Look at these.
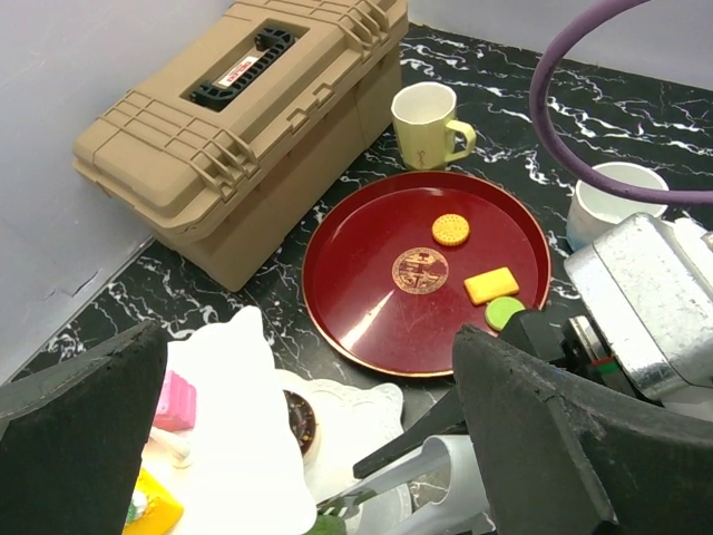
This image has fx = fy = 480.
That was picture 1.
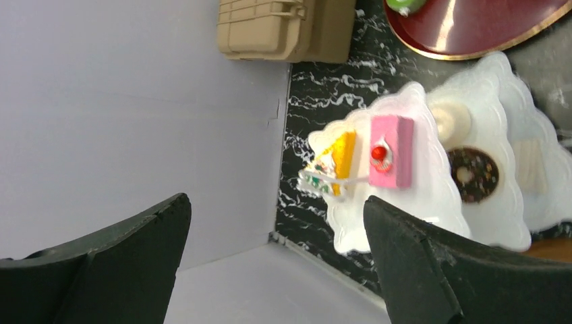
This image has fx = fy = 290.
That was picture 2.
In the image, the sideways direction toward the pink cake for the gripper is right.
